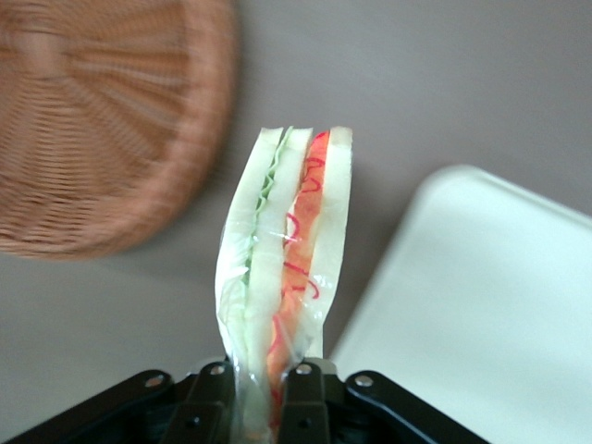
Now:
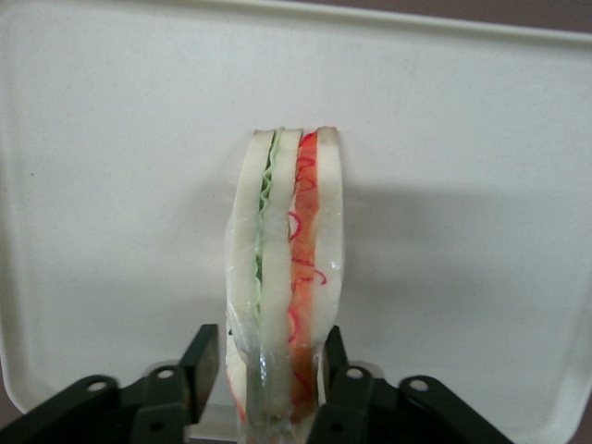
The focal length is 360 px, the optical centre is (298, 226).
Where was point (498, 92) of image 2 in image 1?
out of view
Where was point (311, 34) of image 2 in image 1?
out of view
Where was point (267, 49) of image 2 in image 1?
out of view
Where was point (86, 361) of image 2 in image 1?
hidden
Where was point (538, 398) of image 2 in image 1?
out of view
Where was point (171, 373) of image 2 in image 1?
on the gripper
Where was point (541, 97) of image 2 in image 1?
out of view
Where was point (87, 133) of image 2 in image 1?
[461, 261]
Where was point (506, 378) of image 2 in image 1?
out of view
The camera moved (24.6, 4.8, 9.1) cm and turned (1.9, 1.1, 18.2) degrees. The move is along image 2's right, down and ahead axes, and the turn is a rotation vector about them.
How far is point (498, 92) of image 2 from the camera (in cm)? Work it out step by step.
Same point in image 1: out of view, so can't triangulate
Estimated depth ~ 19.0 cm
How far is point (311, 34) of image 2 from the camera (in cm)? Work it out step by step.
Same point in image 1: out of view, so can't triangulate
Estimated depth ~ 18.3 cm
